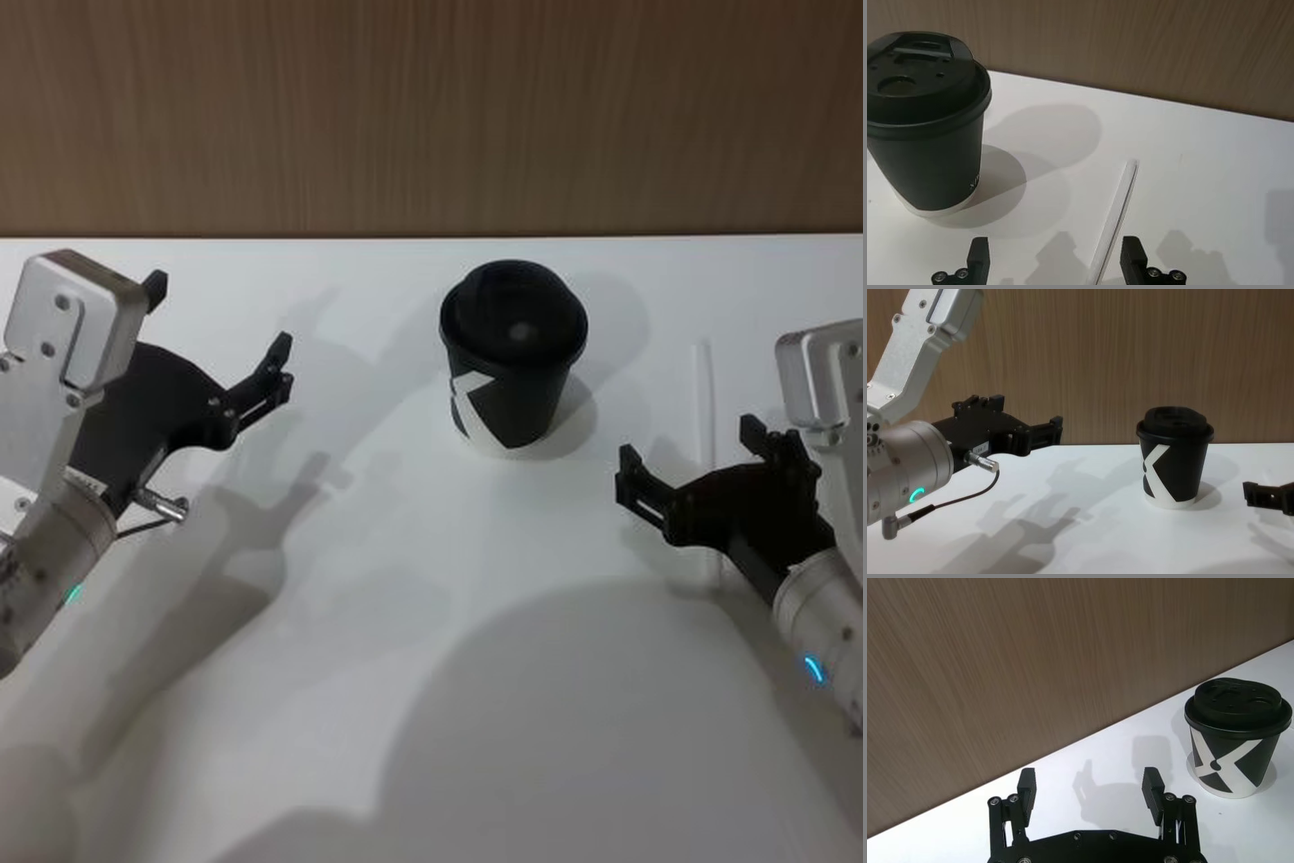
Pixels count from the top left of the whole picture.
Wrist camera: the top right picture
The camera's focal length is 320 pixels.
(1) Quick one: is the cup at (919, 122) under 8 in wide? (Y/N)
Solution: Y
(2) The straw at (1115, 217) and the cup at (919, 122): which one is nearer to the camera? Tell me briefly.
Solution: Closer: the cup
